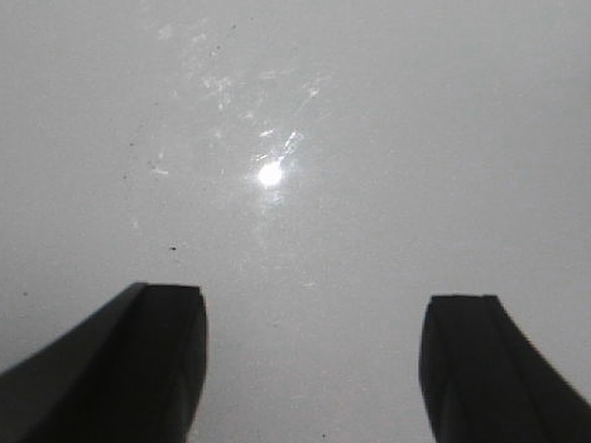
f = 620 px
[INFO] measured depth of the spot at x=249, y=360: 0.291 metres.
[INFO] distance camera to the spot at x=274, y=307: 0.300 metres.
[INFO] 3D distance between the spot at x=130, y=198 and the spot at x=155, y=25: 0.122 metres.
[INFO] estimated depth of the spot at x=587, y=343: 0.280 metres.
